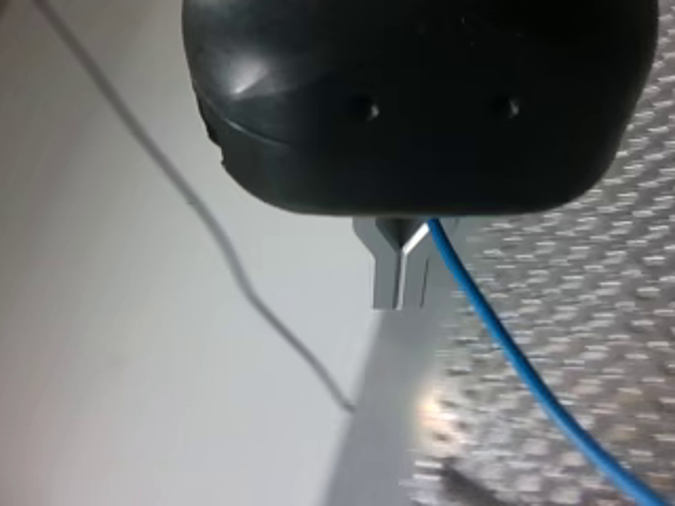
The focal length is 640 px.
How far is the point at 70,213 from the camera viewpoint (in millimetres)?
594

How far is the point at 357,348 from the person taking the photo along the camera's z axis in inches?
16.38

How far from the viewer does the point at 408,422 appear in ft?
1.249

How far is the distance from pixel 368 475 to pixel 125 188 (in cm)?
34.8

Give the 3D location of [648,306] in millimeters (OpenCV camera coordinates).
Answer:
(174, 30, 355)

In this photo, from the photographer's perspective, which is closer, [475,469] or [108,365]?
[475,469]

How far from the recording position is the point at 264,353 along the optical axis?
0.444 m

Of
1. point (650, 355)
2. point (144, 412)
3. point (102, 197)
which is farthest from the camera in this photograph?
point (102, 197)

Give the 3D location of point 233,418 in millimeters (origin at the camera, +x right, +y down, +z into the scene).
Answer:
(-70, 112, 430)

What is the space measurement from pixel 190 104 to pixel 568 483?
450mm

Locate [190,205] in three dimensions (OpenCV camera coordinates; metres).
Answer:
(-0.122, -0.039, 0.538)

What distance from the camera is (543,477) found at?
338mm

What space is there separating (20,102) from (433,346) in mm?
566

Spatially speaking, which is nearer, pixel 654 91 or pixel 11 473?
pixel 654 91

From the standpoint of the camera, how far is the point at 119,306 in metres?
0.520

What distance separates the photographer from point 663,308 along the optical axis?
352mm

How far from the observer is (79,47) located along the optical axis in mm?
715

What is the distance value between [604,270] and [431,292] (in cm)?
10.4

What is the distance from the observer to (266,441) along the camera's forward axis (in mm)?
413

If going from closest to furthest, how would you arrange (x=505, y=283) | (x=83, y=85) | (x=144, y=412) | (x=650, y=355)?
(x=650, y=355) < (x=505, y=283) < (x=144, y=412) < (x=83, y=85)

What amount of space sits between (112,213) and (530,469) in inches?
16.09

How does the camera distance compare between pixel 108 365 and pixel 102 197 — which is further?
pixel 102 197

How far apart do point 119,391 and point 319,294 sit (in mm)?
172
